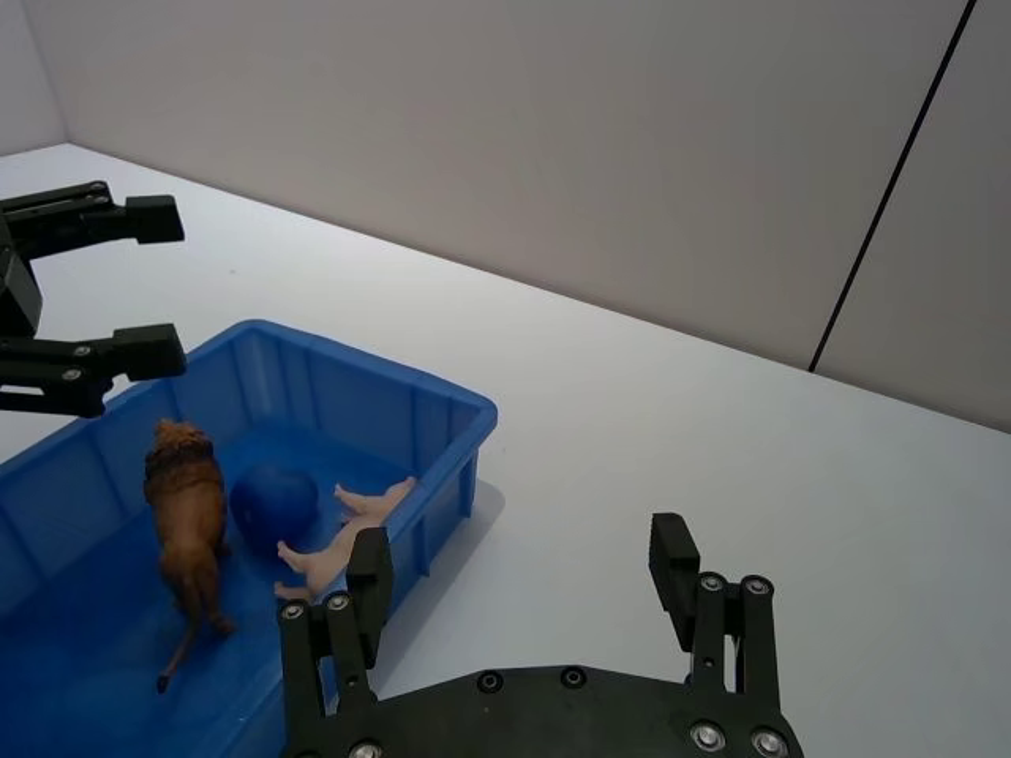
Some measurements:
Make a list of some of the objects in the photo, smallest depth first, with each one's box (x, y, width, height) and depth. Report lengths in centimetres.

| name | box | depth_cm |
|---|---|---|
| blue plastic bin | [0, 322, 496, 436] | 29.3 |
| brown lion figurine | [144, 420, 91, 273] | 29.3 |
| blue ball | [229, 464, 90, 90] | 32.1 |

